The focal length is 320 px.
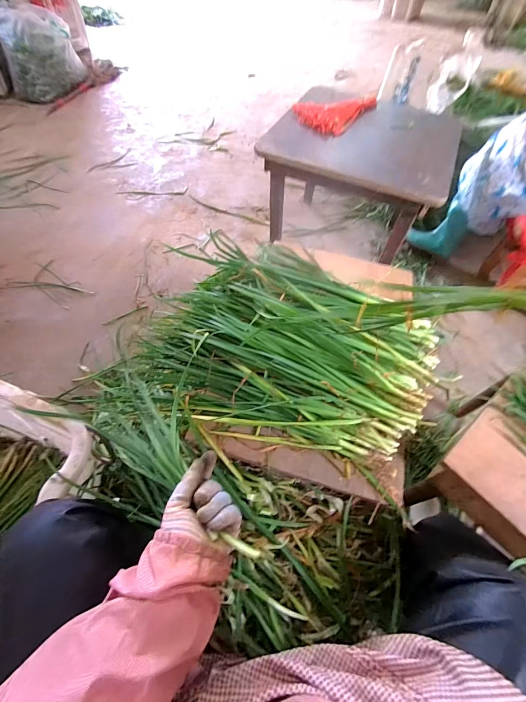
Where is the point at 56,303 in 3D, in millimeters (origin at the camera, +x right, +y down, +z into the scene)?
(-734, -168, 1134)

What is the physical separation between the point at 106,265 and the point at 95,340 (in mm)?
394

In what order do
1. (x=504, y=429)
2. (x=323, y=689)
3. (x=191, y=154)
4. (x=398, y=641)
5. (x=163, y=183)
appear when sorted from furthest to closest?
(x=191, y=154), (x=163, y=183), (x=504, y=429), (x=398, y=641), (x=323, y=689)

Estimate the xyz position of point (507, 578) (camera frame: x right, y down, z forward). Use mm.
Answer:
(284, 264, 371)

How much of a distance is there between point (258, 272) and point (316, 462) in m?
0.378

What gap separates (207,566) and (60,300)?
1131mm

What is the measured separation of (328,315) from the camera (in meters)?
0.558

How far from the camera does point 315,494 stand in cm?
54.2

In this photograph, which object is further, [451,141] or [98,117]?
[98,117]

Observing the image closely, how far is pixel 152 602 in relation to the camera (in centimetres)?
30.0

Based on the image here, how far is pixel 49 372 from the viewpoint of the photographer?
97.7 centimetres

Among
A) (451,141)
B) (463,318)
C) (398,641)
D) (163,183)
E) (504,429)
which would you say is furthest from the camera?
(163,183)

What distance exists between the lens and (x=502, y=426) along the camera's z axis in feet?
1.621

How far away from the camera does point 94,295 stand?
1.167 m

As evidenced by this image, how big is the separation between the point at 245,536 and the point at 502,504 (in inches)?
14.25

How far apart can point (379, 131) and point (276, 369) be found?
100.3 centimetres

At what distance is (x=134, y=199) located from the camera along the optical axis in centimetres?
149.8

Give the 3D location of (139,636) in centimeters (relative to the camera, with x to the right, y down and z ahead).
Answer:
(-11.2, 25.8, 28.8)

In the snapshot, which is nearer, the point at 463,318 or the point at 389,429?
the point at 389,429

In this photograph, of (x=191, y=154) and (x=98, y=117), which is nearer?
(x=191, y=154)

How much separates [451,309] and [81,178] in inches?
74.59

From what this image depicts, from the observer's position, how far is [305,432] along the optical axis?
517 millimetres

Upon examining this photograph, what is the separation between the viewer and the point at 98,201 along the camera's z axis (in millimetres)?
1468
